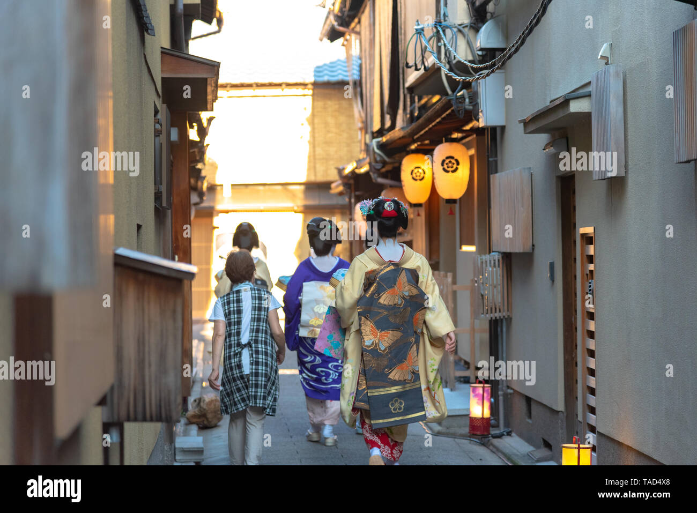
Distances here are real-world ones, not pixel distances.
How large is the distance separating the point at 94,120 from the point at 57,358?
3.16ft

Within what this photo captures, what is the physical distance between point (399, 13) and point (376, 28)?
2.98 metres

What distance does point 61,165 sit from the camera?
2.38m

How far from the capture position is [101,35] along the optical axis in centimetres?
305

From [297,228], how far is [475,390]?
1728 centimetres

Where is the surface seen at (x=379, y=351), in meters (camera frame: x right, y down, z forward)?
(0.25, 0.79, 6.13)

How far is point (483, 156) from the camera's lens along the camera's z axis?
12203mm

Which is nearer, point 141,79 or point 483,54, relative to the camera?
point 141,79

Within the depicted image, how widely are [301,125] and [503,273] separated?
1685 cm

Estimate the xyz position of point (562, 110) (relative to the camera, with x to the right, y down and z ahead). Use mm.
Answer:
(1855, -1263, 6441)

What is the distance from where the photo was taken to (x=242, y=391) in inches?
251

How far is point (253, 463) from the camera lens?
250 inches

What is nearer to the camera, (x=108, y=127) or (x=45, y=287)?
(x=45, y=287)

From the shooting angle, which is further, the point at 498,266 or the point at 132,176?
the point at 498,266

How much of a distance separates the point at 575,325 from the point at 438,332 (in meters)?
1.96

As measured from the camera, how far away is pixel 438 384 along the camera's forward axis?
636cm

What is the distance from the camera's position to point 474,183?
1258cm

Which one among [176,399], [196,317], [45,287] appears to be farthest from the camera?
[196,317]

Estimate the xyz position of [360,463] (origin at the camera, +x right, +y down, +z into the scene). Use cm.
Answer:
(12, 203, 731)

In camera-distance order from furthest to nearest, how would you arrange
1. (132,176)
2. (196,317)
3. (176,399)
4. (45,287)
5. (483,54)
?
(196,317) → (483,54) → (132,176) → (176,399) → (45,287)

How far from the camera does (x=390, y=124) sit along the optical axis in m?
16.2

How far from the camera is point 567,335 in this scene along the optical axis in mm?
7512

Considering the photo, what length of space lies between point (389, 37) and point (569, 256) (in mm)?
8630
